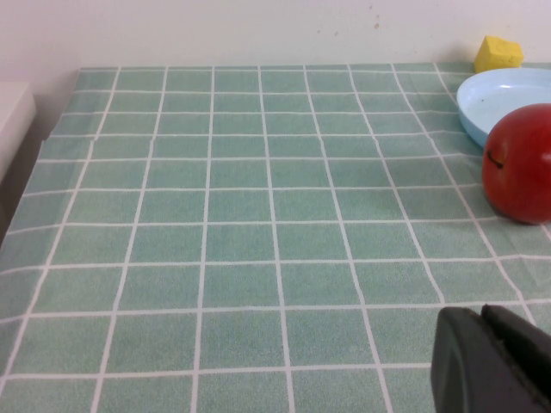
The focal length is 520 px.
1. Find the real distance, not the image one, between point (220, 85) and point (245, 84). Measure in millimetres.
Somewhere around 26 mm.
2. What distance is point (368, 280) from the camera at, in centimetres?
About 33.2 cm from the camera.
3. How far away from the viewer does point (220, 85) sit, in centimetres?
It's 53.5 cm away.
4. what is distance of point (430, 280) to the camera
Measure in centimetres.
Somewhere near 33.5 cm.
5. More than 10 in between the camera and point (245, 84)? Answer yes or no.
yes
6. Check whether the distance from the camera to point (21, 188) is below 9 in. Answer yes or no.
no
